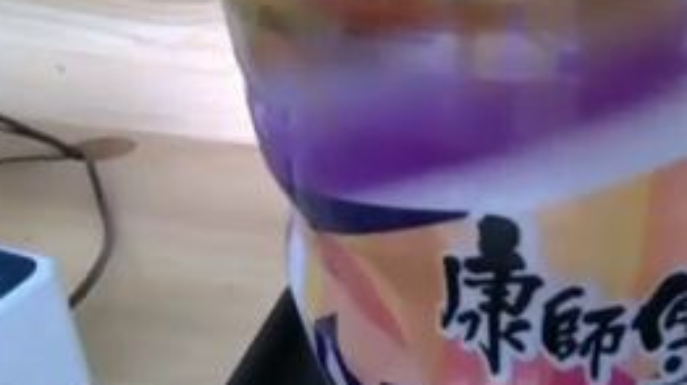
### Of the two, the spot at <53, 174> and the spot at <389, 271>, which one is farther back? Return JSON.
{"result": "spot at <53, 174>"}

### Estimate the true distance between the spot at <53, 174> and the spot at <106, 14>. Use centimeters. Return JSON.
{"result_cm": 12.7}

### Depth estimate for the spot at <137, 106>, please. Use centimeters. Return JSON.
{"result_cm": 71.1}

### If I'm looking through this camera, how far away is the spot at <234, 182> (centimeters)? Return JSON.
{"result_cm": 62.3}

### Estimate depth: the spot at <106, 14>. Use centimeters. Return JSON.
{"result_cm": 69.3}

